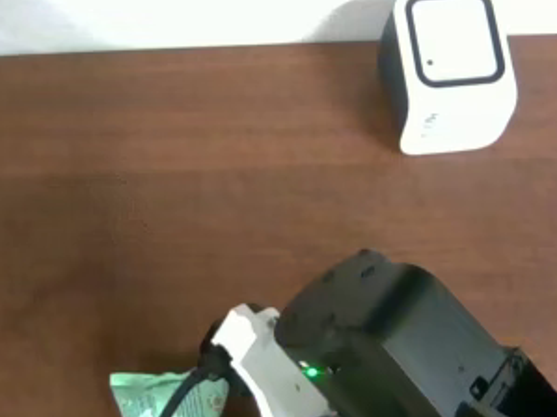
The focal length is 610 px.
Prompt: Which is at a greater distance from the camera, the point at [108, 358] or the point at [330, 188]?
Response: point at [330, 188]

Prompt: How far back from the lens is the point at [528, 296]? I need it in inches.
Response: 20.6

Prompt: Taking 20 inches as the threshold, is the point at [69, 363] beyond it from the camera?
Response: no

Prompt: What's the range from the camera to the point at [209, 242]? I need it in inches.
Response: 20.1

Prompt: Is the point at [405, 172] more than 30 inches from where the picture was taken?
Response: no

